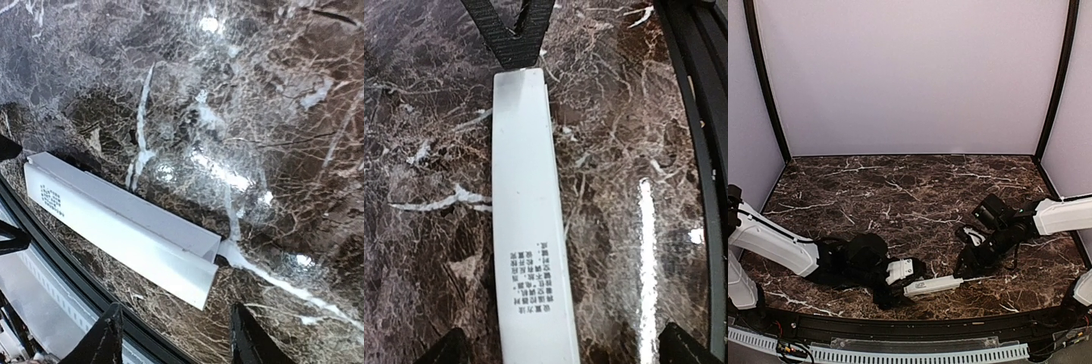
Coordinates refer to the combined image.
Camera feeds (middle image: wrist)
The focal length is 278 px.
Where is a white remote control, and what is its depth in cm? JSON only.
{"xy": [526, 186], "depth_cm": 11.9}
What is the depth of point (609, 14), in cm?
21.4
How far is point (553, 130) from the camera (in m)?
0.16
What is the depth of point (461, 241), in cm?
13.7
